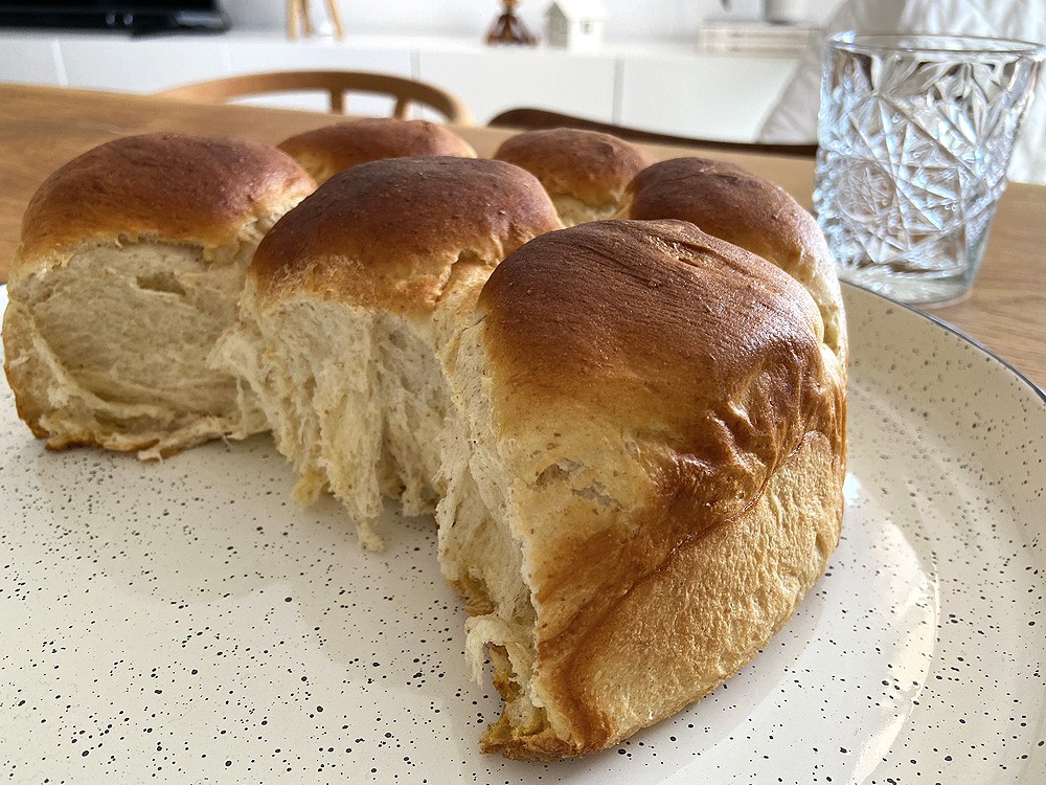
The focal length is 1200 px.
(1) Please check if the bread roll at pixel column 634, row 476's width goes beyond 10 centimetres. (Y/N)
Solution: N.
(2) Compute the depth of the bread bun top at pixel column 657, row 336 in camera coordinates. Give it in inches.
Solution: Approximately 8.2 inches.
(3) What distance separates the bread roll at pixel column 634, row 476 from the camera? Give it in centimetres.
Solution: Approximately 20.1 centimetres.
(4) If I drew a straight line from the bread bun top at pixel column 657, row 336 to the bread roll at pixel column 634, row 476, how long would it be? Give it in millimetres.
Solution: Approximately 25 millimetres.
